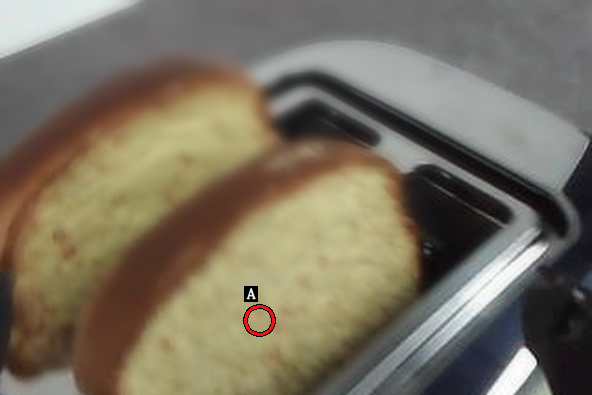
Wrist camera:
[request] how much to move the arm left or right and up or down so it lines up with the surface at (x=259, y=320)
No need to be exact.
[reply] 0 cm to the left and 5 cm down
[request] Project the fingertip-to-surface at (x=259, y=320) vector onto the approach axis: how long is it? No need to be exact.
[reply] 7 cm
